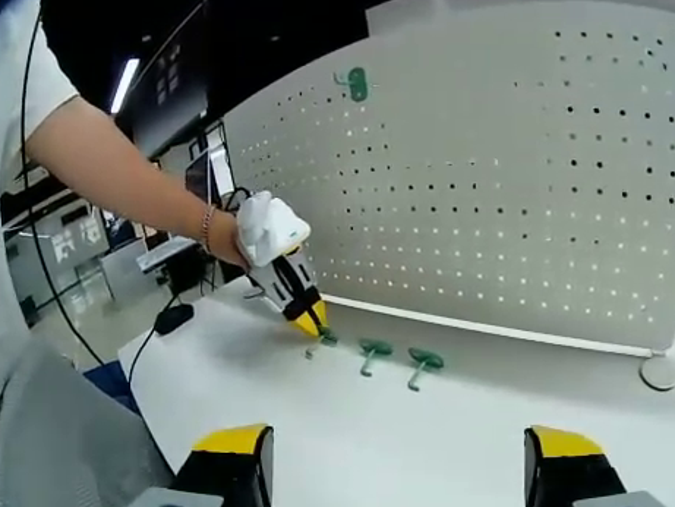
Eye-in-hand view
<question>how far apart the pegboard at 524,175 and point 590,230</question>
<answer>Approximately 0.085 meters</answer>
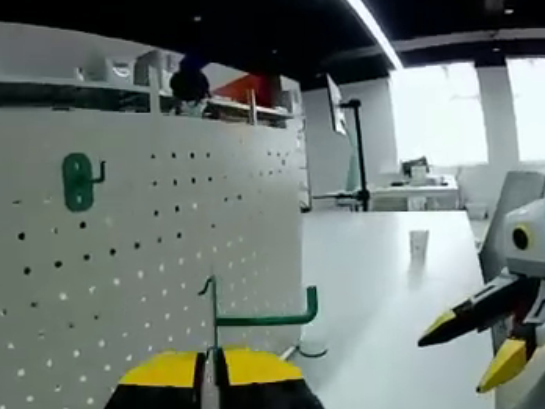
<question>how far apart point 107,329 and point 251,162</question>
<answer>Approximately 0.266 meters</answer>
